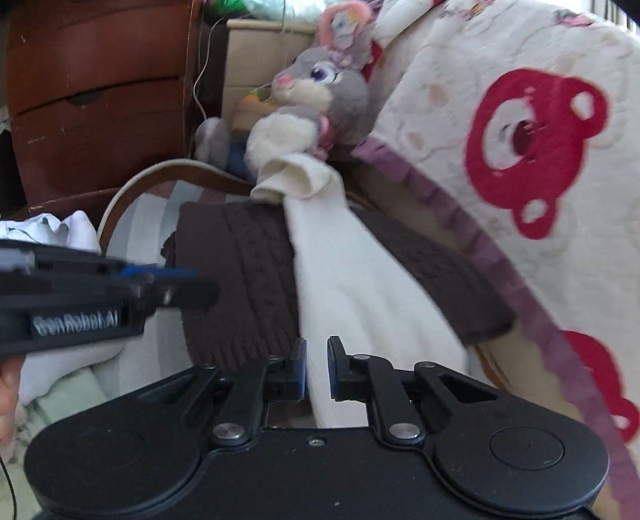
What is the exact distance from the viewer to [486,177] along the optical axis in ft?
1.20

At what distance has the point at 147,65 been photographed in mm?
334

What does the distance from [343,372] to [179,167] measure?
0.48 metres

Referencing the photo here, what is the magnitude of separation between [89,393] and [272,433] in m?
0.26

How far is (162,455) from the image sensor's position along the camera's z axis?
1.77 inches

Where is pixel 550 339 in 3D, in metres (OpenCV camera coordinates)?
(0.322, 0.086, 0.301)

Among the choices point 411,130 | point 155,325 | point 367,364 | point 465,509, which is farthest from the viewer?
point 411,130

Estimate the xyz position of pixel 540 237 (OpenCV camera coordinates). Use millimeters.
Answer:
(299, -52, 305)

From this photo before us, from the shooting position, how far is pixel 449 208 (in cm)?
43.1

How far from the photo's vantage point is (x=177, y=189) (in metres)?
0.45

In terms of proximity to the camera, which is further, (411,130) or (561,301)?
(411,130)

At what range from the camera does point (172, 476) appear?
1.59 inches

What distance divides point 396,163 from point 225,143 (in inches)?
12.38

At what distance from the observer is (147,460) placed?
1.68 inches

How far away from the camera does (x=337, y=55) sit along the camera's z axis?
471mm

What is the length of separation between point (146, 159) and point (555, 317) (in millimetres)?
705

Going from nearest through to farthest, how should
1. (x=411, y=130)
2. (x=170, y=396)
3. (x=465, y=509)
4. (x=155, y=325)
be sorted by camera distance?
(x=465, y=509) < (x=170, y=396) < (x=155, y=325) < (x=411, y=130)

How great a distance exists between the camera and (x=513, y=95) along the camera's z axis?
0.933ft

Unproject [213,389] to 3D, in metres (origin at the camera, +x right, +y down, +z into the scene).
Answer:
(-0.029, 0.032, 0.077)

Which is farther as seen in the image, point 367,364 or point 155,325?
point 155,325

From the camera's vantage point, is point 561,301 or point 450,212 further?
point 450,212

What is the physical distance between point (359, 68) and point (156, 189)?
1.434 feet

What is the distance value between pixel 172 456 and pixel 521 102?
0.48 meters
